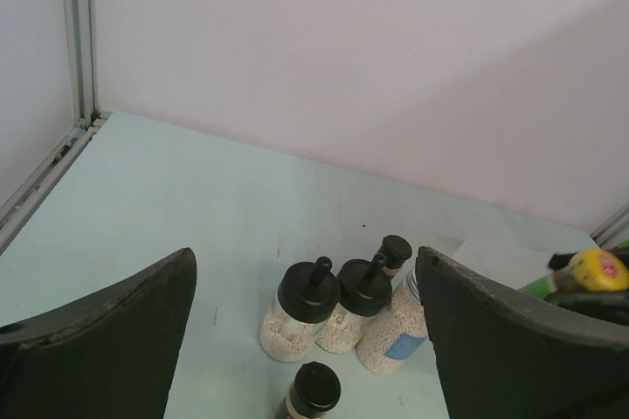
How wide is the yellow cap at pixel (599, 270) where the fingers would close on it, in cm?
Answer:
3.5 cm
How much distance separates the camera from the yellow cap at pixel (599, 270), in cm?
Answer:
23.9 cm
